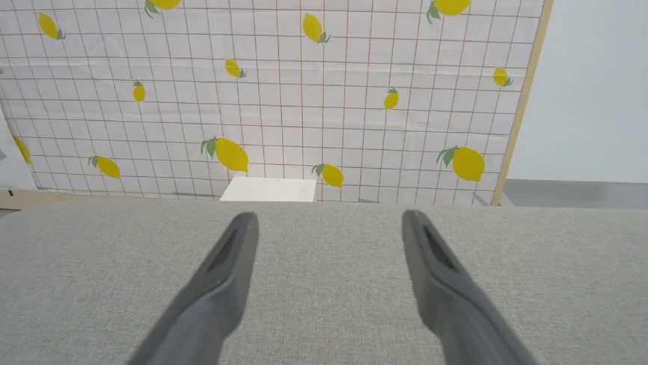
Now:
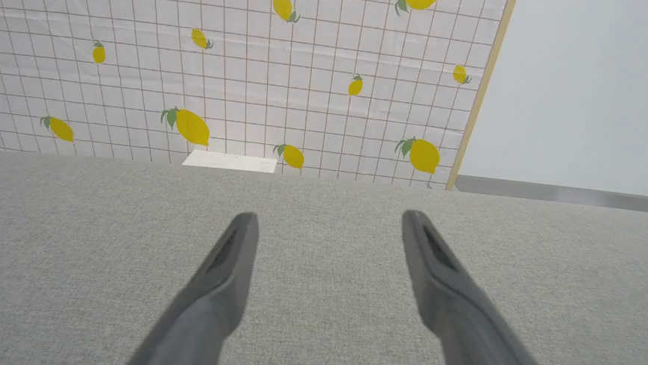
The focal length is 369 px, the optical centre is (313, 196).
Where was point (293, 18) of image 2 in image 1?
[323, 38]
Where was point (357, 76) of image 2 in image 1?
[392, 89]
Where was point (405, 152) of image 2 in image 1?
[447, 162]
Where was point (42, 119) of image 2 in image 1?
[90, 159]
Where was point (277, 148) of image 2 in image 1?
[315, 168]
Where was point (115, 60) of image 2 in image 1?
[155, 97]
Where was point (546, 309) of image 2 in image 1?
[643, 342]
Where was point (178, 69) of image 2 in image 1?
[214, 100]
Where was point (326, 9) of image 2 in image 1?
[356, 26]
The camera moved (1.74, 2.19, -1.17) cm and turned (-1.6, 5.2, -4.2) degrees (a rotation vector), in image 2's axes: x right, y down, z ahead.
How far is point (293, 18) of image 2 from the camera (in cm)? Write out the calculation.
Same point in image 1: (323, 38)
Lens distortion: small
With the camera's turn undone = (323, 38) rotated by (1.6, -5.2, 4.2) degrees = (302, 26)
Shift in x = 302 - 293 = 9 px, too small to triangulate
Estimated depth: about 72.7 cm
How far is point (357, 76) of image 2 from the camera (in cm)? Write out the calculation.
Same point in image 1: (392, 89)
Lens distortion: small
With the camera's turn undone = (392, 89) rotated by (1.6, -5.2, 4.2) degrees = (366, 84)
Shift in x = 366 - 357 = 9 px, too small to triangulate
Estimated depth: about 78.0 cm
